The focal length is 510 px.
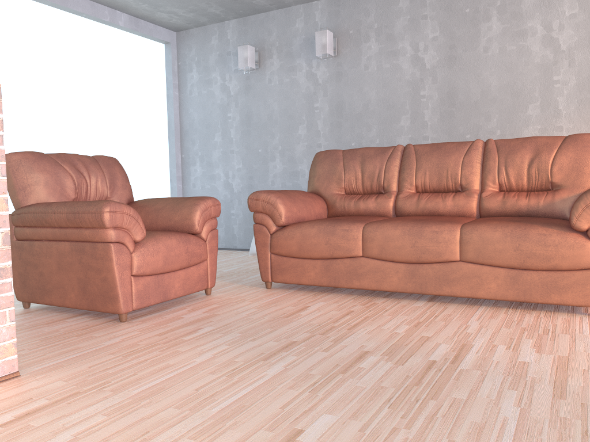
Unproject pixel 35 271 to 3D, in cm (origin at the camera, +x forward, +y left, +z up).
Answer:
(282, 143, -28)

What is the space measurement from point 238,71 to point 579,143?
3.47 meters

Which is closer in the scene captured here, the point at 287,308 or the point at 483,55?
the point at 287,308

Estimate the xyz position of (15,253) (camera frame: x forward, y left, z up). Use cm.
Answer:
(287, 157, -18)

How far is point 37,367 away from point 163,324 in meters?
0.68

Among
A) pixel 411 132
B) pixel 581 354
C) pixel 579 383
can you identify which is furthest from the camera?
pixel 411 132

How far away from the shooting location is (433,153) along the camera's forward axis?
3.54m

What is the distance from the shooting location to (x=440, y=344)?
2.12m

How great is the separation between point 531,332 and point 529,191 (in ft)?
4.20

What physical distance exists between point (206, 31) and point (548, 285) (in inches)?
176

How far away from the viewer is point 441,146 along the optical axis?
11.7 feet

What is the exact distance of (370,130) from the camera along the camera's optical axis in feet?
15.6

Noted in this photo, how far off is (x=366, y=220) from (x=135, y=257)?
4.65 feet

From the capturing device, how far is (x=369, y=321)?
98.8 inches

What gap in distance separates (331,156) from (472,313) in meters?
1.76

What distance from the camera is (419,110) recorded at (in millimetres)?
4538

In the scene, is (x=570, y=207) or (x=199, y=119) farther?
(x=199, y=119)

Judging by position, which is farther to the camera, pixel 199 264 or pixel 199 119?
pixel 199 119

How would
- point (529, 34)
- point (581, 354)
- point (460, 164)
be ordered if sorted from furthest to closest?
1. point (529, 34)
2. point (460, 164)
3. point (581, 354)

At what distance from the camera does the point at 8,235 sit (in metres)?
1.83

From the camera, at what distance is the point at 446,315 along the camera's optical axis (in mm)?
2594

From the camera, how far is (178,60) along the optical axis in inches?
229

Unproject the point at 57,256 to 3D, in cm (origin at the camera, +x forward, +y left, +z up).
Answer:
(271, 126, -19)
